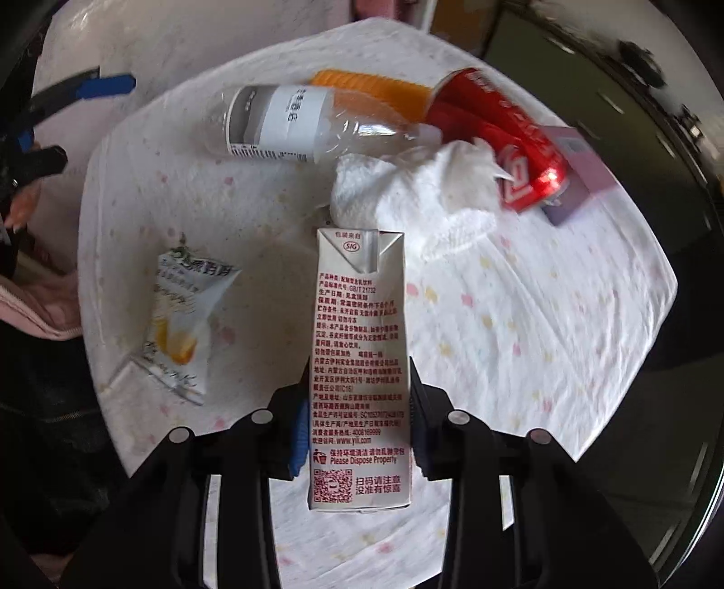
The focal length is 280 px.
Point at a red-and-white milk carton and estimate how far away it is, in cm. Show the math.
Pixel: (359, 345)
Endpoints: (311, 369), (408, 369)
Span in the image = 408 - 311 = 97 px
Actual span ≈ 3.2 cm
Depth = focal length · actual span / span in the image = 280 · 3.2 / 97 = 9.2 cm
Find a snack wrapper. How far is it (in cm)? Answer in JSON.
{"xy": [180, 312], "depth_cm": 12.0}
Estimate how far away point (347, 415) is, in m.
0.083
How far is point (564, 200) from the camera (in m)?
0.173
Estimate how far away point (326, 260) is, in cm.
10.0
